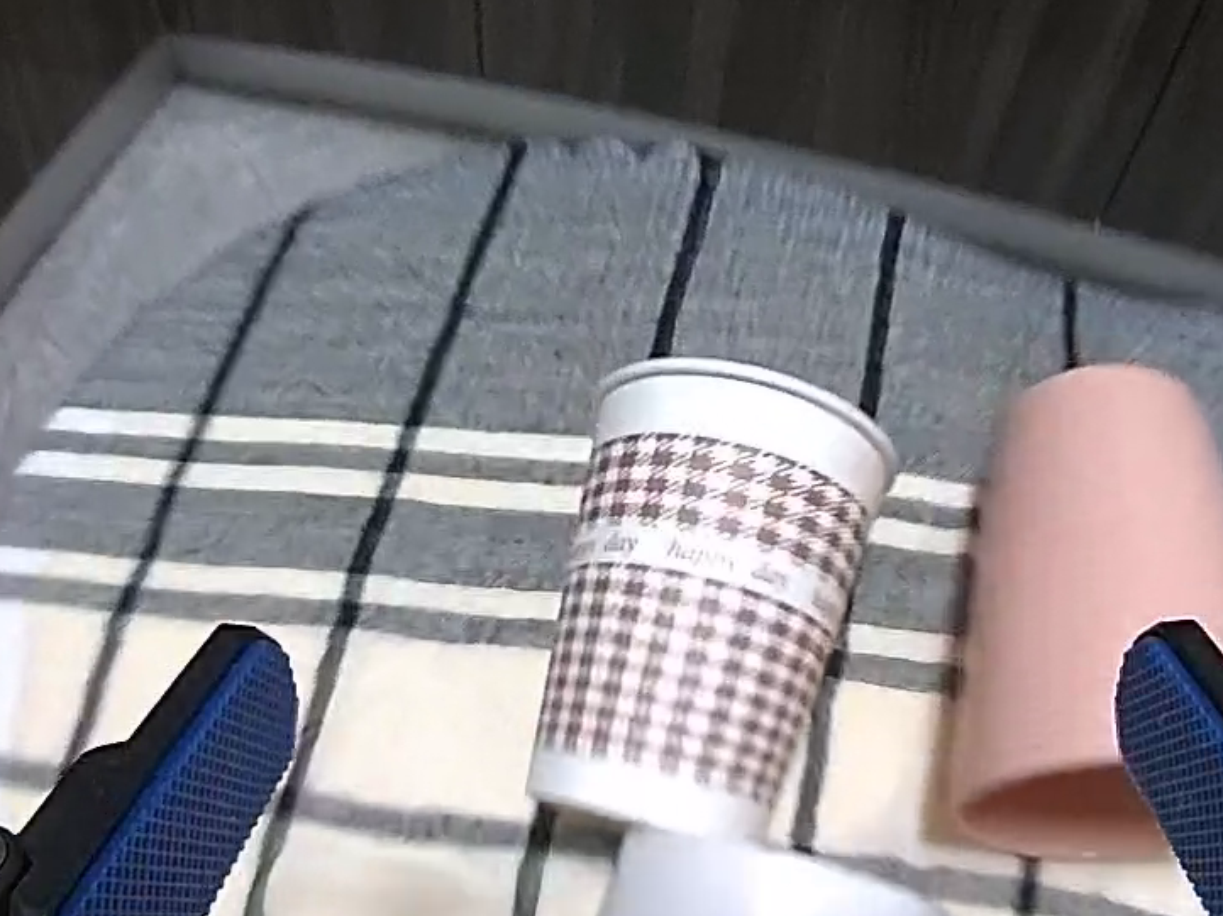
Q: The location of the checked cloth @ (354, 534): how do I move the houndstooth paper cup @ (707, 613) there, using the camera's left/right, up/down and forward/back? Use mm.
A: Left by 92 mm, up by 2 mm, forward by 64 mm
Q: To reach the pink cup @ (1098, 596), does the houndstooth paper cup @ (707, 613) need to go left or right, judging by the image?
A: Right
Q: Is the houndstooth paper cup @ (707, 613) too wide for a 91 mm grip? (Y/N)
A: N
